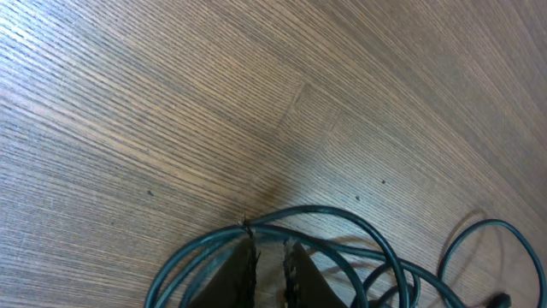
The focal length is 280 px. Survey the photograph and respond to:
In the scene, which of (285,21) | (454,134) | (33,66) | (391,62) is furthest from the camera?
(454,134)

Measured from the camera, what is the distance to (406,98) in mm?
232

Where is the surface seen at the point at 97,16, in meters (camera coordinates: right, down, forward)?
(-0.089, -0.070, 0.138)

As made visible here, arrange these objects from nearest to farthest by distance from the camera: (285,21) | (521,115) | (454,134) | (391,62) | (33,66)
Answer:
(33,66) < (285,21) < (391,62) < (454,134) < (521,115)

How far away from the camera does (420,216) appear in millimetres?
264

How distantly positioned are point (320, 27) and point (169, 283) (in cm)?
19.6

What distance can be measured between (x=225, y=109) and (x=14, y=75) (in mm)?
102

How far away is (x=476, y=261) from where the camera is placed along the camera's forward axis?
1.038 ft

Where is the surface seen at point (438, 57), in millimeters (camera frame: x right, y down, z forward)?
(142, -84, 239)

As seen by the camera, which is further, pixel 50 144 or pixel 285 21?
pixel 285 21

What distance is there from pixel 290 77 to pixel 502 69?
242 millimetres

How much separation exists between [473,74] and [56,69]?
325mm

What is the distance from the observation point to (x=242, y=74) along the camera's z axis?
173mm

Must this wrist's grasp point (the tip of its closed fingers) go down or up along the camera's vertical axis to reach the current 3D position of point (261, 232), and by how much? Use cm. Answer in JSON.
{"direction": "down", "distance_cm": 2.1}

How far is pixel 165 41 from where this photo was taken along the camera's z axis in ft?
0.501

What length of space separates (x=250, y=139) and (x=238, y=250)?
0.352 feet

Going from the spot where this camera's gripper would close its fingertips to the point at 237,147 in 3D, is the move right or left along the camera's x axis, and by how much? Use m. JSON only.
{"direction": "left", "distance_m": 0.023}

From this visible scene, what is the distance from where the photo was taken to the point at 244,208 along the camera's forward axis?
0.617ft

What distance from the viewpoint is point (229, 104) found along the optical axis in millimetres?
173

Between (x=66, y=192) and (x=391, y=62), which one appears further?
(x=391, y=62)

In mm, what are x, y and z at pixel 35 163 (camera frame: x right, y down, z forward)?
(-120, 5, 138)

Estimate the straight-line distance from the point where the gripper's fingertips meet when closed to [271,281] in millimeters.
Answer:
126

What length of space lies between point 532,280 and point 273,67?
0.467 meters

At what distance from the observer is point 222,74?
0.551ft

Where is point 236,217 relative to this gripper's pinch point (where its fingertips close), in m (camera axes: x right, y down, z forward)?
(-0.025, 0.009, 0.091)

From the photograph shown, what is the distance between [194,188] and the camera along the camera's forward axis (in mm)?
172

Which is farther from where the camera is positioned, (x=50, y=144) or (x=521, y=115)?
(x=521, y=115)
